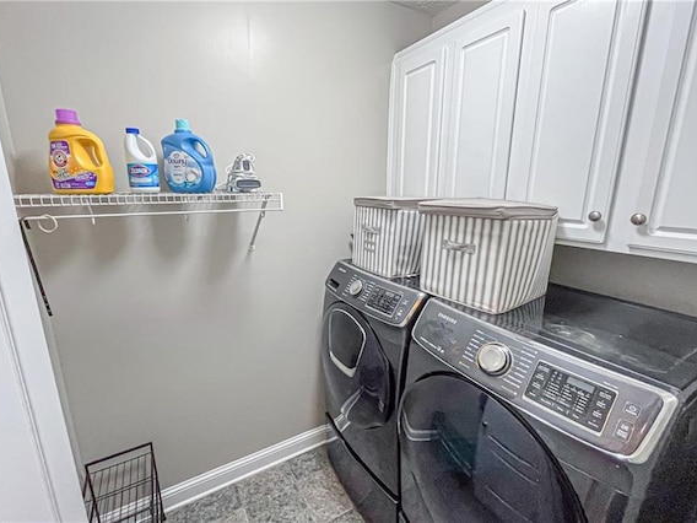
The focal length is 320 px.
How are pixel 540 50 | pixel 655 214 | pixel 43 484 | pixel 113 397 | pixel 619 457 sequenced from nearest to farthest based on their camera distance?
1. pixel 619 457
2. pixel 43 484
3. pixel 655 214
4. pixel 540 50
5. pixel 113 397

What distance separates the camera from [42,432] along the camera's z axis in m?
0.75

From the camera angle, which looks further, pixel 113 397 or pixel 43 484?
pixel 113 397

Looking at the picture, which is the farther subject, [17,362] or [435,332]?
[435,332]

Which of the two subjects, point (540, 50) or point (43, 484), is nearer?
point (43, 484)

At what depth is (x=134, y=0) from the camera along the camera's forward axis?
1.10m

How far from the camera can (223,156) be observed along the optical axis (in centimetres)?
134

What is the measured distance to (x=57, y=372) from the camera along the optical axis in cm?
115

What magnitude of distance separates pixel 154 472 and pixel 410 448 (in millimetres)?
1116

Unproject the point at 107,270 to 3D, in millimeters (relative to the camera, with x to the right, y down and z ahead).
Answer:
(-926, 35, 1198)

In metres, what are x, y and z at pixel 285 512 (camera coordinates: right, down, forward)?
(-0.30, 1.19, 1.52)

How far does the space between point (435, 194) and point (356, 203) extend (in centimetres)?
38

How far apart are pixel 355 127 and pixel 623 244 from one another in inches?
47.1

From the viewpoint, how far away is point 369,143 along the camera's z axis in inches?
67.2

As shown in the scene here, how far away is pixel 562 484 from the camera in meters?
0.69

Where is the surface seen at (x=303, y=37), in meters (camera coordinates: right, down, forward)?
(-0.20, -1.00, 1.43)

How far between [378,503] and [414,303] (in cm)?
89

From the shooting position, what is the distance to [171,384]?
1409 mm

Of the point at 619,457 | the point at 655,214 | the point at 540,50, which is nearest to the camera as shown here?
the point at 619,457

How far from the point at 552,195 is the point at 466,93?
1.77 ft

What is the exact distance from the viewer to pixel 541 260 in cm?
107

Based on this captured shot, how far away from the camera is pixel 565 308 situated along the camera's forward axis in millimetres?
1067

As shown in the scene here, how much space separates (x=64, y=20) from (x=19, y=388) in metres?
1.13
